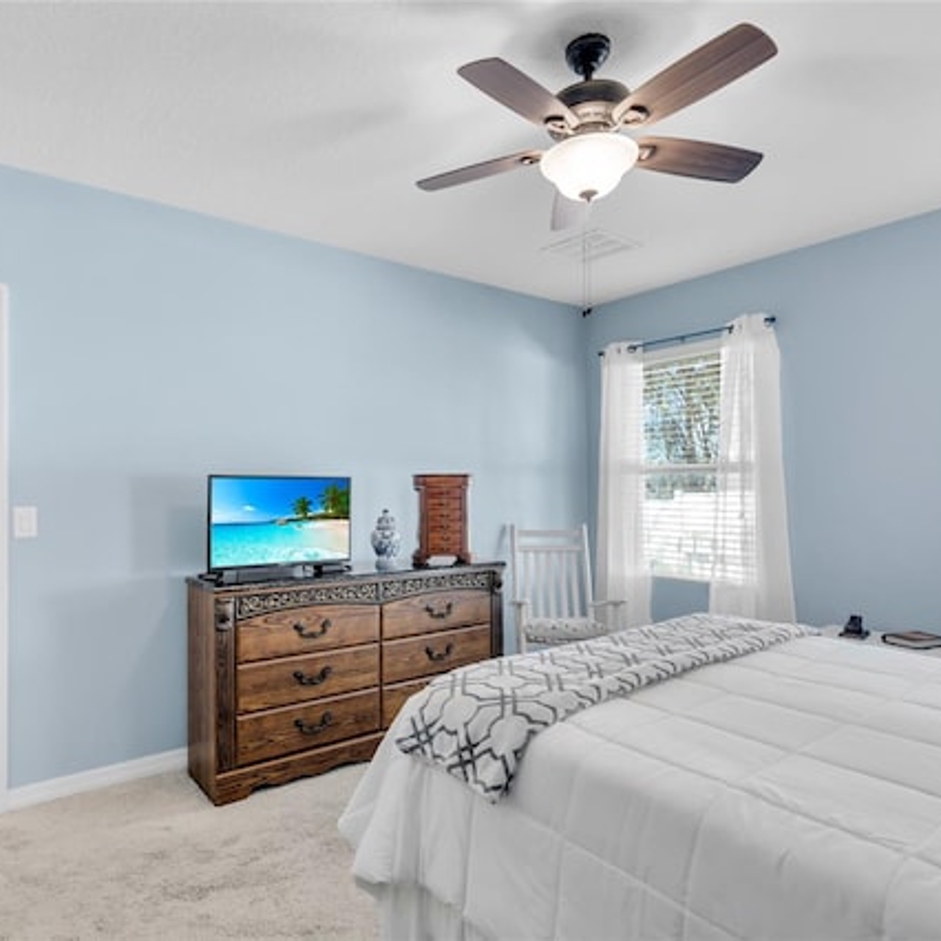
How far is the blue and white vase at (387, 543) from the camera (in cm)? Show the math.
Edges: (385, 509), (385, 571)
Actual size ≈ 32.5 cm
Size in pixels = 571 - 509 = 62 px
Focal length ≈ 660 px
Distance from the camera = focal length · actual size / size in pixels = 660 · 32.5 / 62 = 346.0 cm
